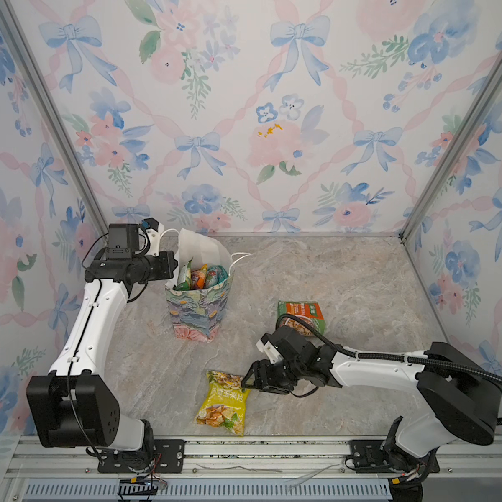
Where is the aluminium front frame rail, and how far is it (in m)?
(216, 469), 0.742 m
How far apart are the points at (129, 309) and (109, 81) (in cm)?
66.3
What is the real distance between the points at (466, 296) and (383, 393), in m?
0.395
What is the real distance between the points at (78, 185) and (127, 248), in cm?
57.8
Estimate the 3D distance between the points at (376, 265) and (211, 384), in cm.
73.3
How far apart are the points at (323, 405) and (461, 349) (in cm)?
49.4
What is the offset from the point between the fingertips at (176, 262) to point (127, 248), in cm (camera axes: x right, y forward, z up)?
-5.5, -21.0, 2.5
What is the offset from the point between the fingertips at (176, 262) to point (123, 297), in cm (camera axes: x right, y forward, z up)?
-4.0, -27.5, -6.5
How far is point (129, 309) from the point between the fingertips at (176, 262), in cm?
30.9
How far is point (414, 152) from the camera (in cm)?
100.8
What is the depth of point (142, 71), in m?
0.824
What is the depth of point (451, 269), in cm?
101.1
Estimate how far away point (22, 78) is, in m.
0.789
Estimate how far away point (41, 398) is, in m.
0.407
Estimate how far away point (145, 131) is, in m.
0.950
